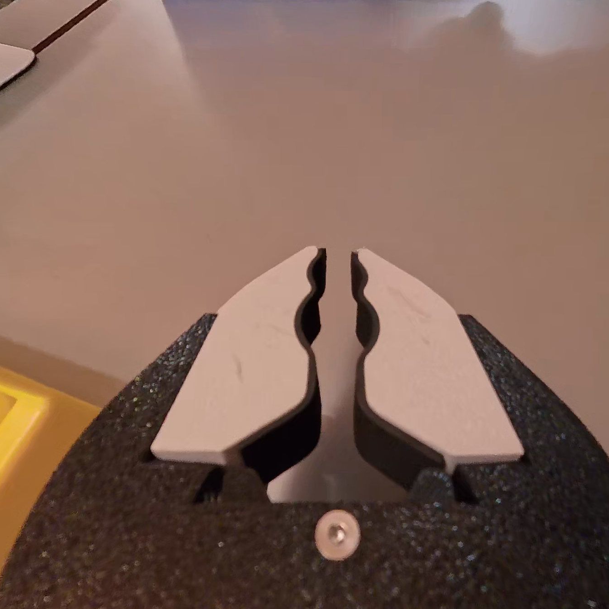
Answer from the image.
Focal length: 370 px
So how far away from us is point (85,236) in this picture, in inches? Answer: roughly 10.2 inches
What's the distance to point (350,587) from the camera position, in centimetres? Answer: roughly 4.6 centimetres
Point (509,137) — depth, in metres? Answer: roughly 0.209 metres
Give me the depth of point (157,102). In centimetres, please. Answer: roughly 31.9 centimetres
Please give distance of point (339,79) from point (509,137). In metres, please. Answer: roughly 0.139 metres
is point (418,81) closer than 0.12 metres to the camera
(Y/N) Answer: N
